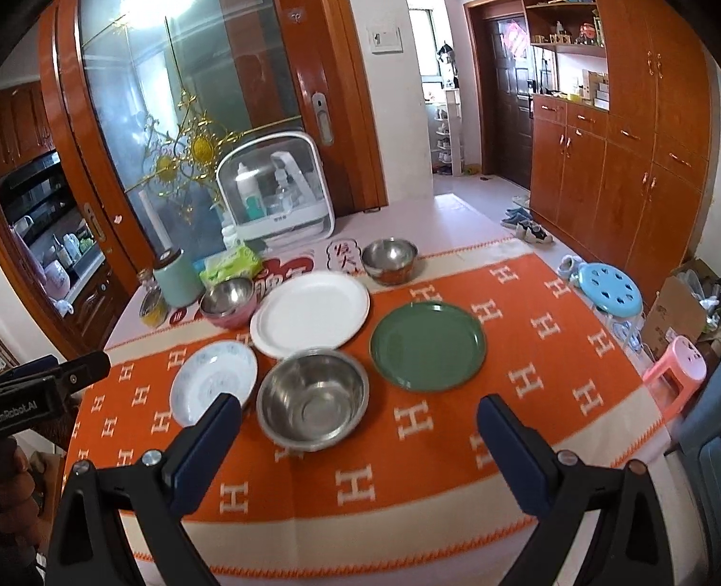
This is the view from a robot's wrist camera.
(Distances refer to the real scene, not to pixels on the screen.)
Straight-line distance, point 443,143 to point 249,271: 3107 millimetres.
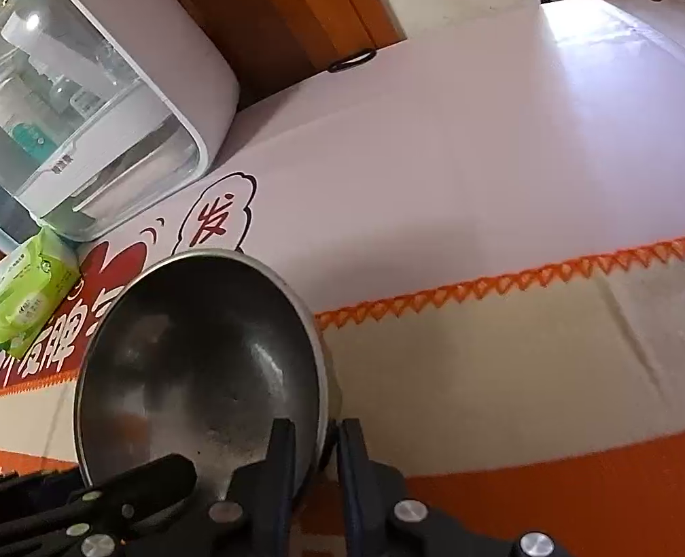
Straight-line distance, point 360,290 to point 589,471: 130 millimetres.
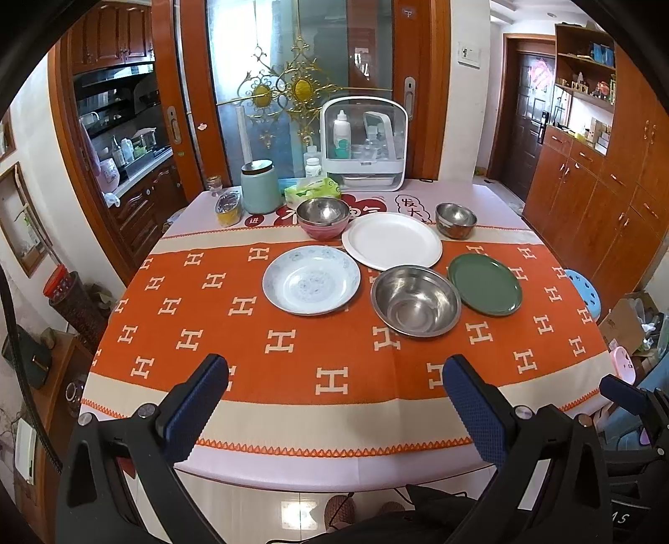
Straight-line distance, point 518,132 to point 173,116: 3465 millimetres.
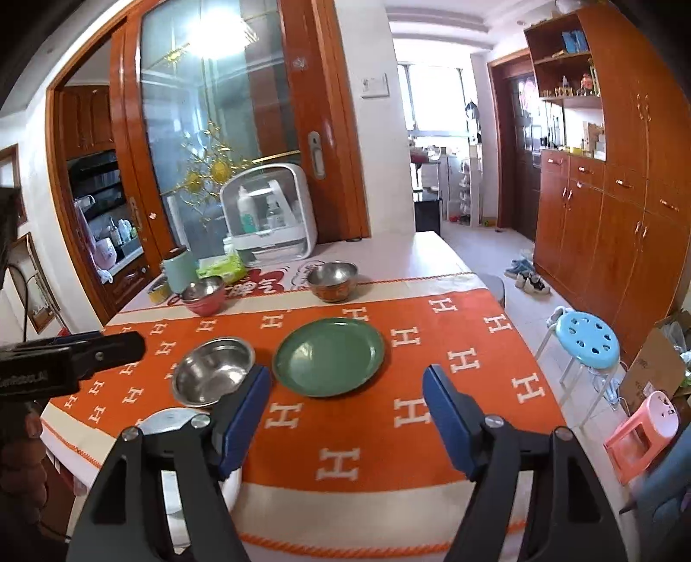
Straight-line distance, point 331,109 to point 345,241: 444 millimetres.
